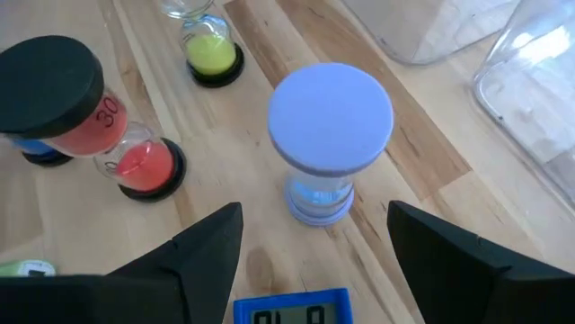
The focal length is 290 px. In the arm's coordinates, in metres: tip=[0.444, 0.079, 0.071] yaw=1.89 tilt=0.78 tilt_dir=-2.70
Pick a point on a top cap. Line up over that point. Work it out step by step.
Top cap: pixel (50, 67)
Spot straight below the gripper: (325, 242)
Gap right in the picture ≈ -0.105 m
Gap up in the picture ≈ 0.053 m
Picture right, in the arm's axes = (cos(yaw), sin(yaw)) = (cos(1.89), sin(1.89)) = (-0.314, 0.949)
Picture up, in the arm's axes = (-sin(yaw), cos(yaw)) = (-0.949, -0.314)
Move = gap right * picture right + gap up * picture up = -0.105 * (-0.314, 0.949) + 0.053 * (-0.949, -0.314) = (-0.017, -0.116) m
New position = tip + move = (0.444, 0.079) + (-0.017, -0.116) = (0.427, -0.037) m
Distance to move = sqrt((-0.017)^2 + (-0.116)^2) = 0.117 m
Lined up before the move (within 0.02 m)? 0.117 >= 0.02, so no
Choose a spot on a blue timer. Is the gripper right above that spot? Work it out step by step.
Blue timer: pixel (318, 307)
Spot straight below the gripper: (325, 242)
Gap right in the picture ≈ -0.006 m
Gap up in the picture ≈ -0.036 m
Picture right, in the arm's axes = (cos(yaw), sin(yaw)) = (cos(1.89), sin(1.89)) = (-0.314, 0.949)
Picture up, in the arm's axes = (-sin(yaw), cos(yaw)) = (-0.949, -0.314)
Move = gap right * picture right + gap up * picture up = -0.006 * (-0.314, 0.949) + (-0.036) * (-0.949, -0.314) = (0.036, 0.006) m
New position = tip + move = (0.444, 0.079) + (0.036, 0.006) = (0.480, 0.085) m
Distance to move = sqrt(0.036^2 + 0.006^2) = 0.036 m
Lined up (within 0.02 m)? 0.036 >= 0.02, so no
